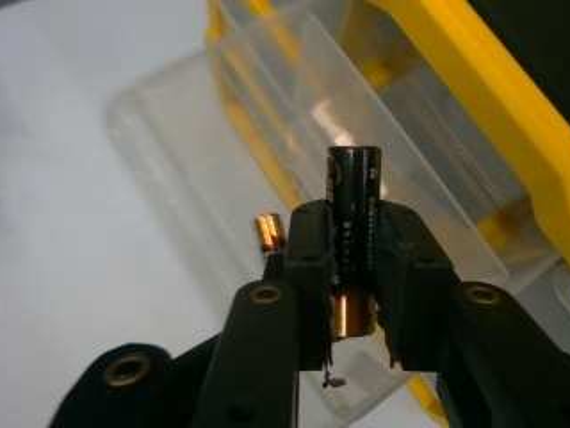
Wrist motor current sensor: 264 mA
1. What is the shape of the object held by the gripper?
The held object is cylindrical.
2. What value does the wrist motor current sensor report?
264 mA
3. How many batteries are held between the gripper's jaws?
The gripper's jaws are holding one battery.
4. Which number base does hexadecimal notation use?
Base sixteen.
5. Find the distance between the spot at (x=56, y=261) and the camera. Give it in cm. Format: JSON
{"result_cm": 39.5}
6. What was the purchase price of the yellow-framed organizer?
The photo cannot tell.
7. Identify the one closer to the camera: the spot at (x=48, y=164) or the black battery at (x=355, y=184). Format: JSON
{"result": "black battery at (x=355, y=184)"}
